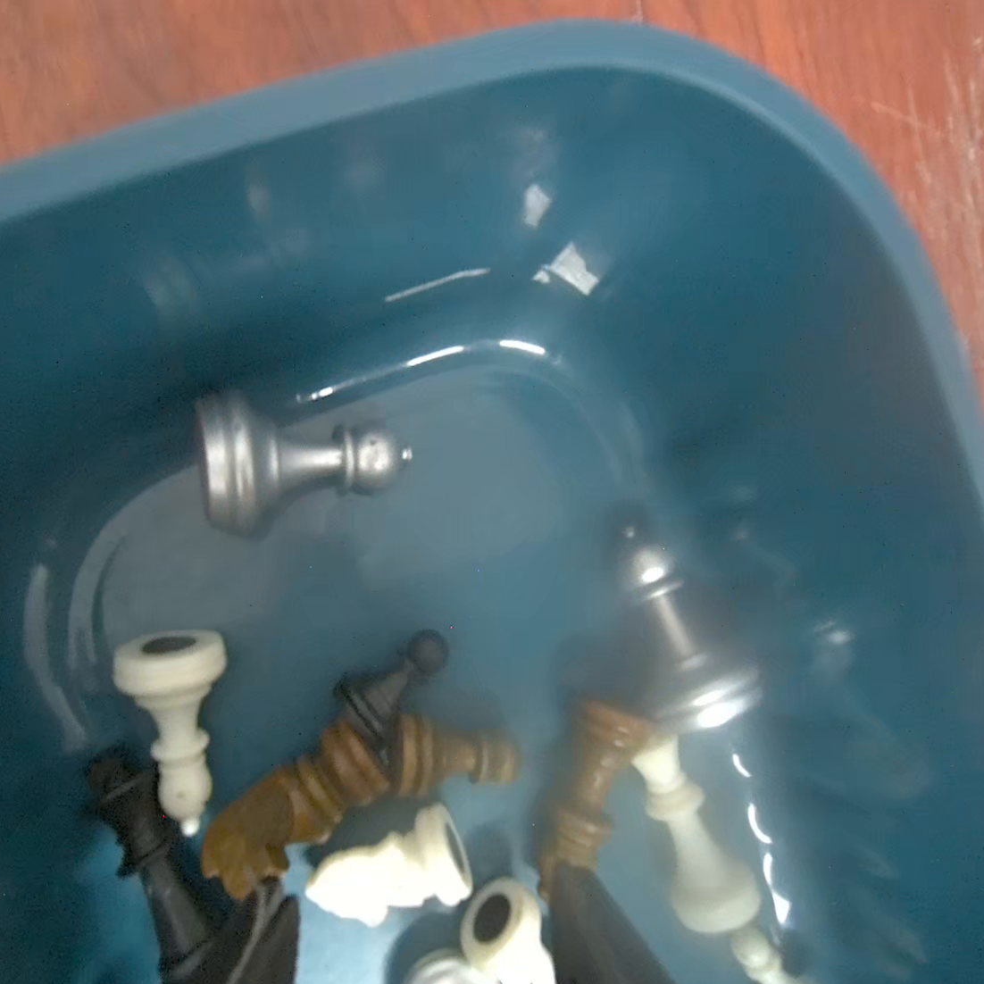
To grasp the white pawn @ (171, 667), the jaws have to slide left.
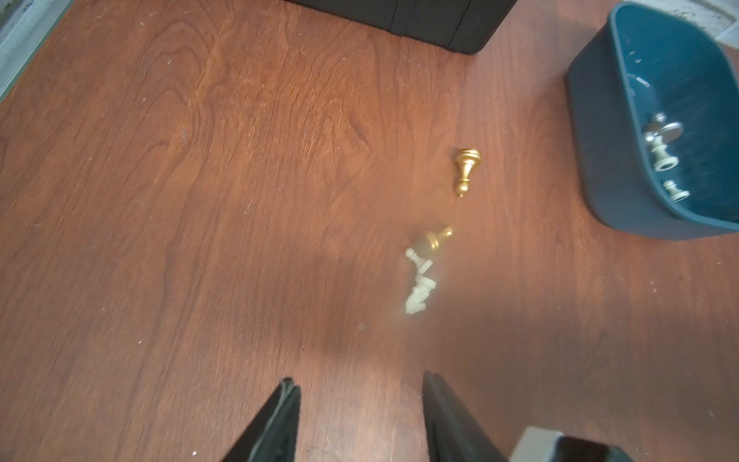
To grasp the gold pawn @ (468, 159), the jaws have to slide right.
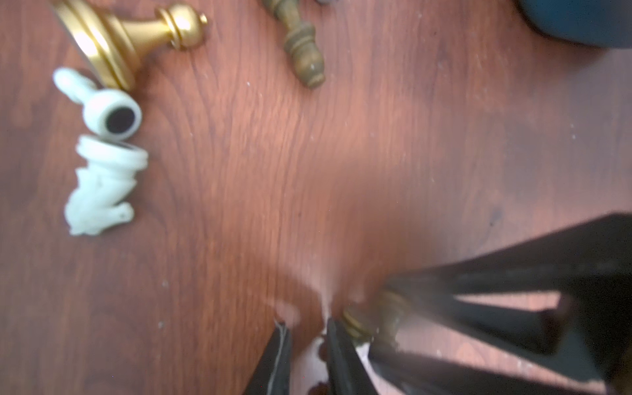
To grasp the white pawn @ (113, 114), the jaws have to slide left.
